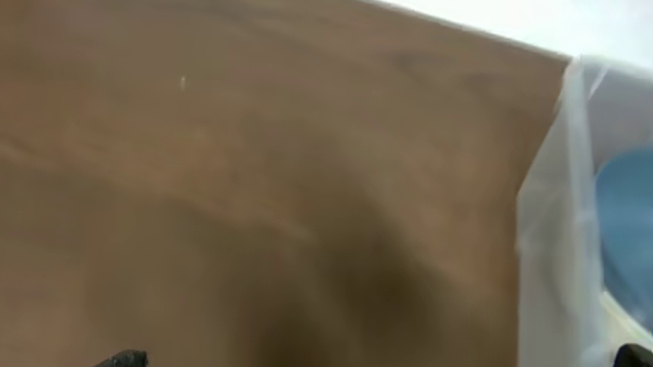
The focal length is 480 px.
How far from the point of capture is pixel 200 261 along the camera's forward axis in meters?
0.361

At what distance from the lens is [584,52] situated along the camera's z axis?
1.850 ft

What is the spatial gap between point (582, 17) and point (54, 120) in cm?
55.1

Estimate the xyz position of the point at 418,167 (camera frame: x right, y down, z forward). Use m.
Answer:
(0.085, -0.014, 0.440)

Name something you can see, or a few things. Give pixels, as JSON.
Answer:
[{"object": "container wall", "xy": [554, 233]}]

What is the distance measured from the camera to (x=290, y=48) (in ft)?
1.710

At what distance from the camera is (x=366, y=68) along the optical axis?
0.517 m

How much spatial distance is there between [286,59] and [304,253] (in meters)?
0.229

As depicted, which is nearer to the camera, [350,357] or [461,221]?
[350,357]

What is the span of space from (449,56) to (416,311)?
31.8 centimetres

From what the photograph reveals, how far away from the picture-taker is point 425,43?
557 millimetres

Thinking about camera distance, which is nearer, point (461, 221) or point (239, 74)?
point (461, 221)

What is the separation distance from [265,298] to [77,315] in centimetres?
12.2

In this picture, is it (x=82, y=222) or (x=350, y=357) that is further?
(x=82, y=222)

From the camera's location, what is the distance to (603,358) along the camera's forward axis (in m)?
0.209

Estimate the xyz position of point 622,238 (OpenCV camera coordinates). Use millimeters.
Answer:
(237, 44, 361)

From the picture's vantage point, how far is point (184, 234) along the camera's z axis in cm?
37.2

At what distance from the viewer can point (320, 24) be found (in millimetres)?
553
